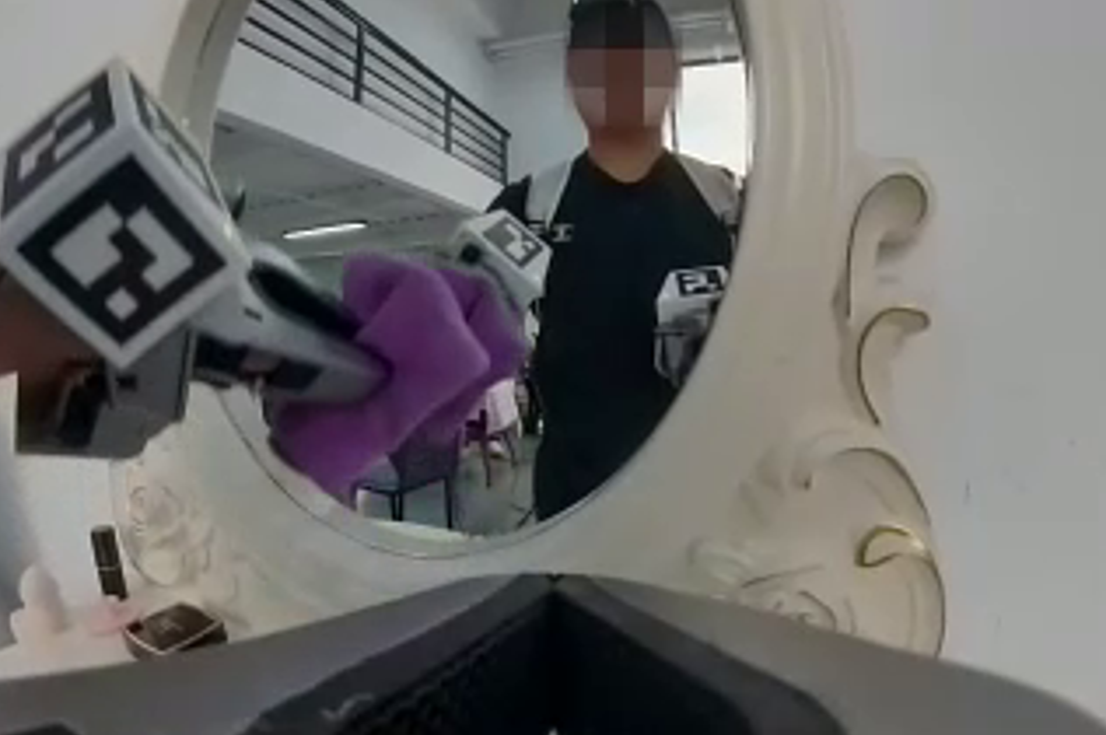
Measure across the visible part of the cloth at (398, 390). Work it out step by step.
True size ≈ 12.4 cm
Edges: (362, 472), (452, 271)
Apparent size = √((452 − 362)² + (472 − 271)²) = 220 px
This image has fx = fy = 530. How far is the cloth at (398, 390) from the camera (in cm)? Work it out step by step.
Distance from the camera = focal length × true size / apparent size = 530 × 12.4 / 220 = 29.9 cm
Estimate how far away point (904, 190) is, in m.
0.215
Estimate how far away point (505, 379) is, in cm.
31.0
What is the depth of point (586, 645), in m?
0.088
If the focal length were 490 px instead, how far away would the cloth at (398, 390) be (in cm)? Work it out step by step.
Distance from the camera = focal length × true size / apparent size = 490 × 12.4 / 220 = 27.6 cm
